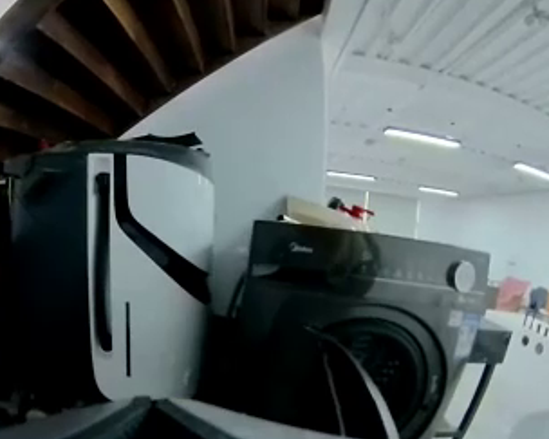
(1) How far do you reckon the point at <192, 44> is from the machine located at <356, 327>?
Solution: 170.4 centimeters
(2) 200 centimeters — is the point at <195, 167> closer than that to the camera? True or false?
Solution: true
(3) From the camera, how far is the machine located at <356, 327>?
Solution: 60.0 centimeters
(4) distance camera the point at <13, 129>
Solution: 100.0 centimeters
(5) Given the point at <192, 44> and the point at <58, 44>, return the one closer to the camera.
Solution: the point at <58, 44>
